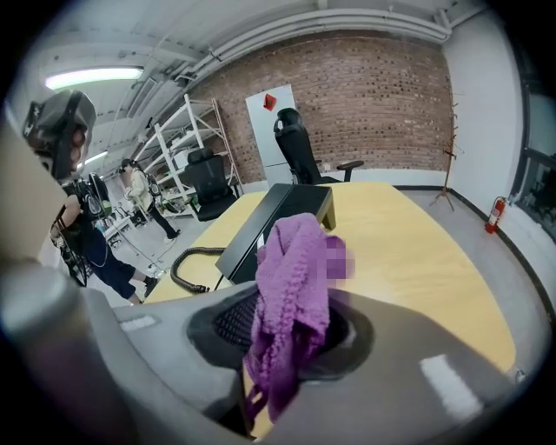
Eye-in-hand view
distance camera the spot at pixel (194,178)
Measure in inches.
about 56.9 inches

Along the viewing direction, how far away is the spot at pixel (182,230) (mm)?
about 2151 millimetres

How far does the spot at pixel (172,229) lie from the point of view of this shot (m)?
about 1.953 metres

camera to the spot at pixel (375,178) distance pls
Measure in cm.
about 173.4 centimetres

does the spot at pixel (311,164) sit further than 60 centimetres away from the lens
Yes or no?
yes

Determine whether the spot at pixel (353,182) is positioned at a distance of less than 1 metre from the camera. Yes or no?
yes

